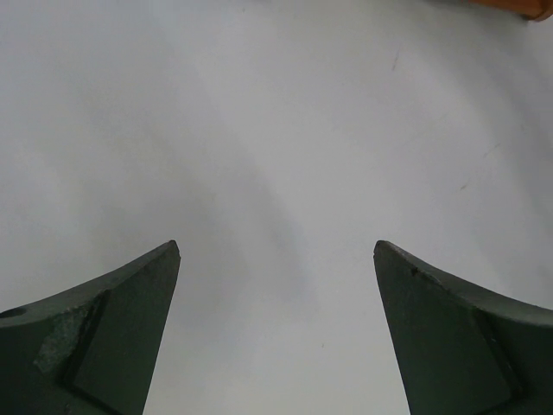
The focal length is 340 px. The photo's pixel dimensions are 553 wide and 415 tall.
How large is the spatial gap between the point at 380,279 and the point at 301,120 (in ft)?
0.65

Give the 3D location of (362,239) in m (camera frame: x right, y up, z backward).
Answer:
(0.074, -0.026, -0.301)

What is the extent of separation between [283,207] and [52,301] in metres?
0.22

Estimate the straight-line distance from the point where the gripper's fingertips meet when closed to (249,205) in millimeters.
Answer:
139

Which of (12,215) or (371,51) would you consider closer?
(12,215)

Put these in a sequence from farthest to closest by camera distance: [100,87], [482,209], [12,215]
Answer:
1. [482,209]
2. [100,87]
3. [12,215]

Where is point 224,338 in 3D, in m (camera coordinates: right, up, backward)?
(-0.043, -0.101, -0.264)

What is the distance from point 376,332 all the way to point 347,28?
0.949 feet

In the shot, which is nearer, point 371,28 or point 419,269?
point 419,269

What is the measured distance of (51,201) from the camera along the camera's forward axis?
0.25 meters

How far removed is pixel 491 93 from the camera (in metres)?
0.36

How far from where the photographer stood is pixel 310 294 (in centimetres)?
28.4

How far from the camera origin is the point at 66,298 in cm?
8.7

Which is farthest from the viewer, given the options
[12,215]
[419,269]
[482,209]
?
[482,209]

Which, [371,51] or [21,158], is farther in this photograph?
[371,51]

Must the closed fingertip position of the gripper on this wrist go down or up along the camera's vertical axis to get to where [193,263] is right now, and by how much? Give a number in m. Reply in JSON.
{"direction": "down", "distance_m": 0.024}

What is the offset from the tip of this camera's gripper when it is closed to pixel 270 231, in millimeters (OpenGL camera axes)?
(-6, 0, -135)

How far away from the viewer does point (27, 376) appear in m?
0.06

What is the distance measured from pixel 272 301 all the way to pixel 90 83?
9.11 inches

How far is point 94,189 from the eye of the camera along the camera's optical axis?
0.855 ft

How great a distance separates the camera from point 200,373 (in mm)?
257

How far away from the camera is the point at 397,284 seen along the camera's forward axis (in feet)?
0.40

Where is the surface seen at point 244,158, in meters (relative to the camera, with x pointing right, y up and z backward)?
(-0.030, 0.044, -0.290)

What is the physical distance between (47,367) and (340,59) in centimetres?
33.0

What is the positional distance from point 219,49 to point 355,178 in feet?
0.55

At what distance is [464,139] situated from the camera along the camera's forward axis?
34.0 centimetres

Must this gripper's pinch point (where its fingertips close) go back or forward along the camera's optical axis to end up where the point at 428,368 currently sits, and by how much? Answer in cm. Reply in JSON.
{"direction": "back", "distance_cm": 5.2}
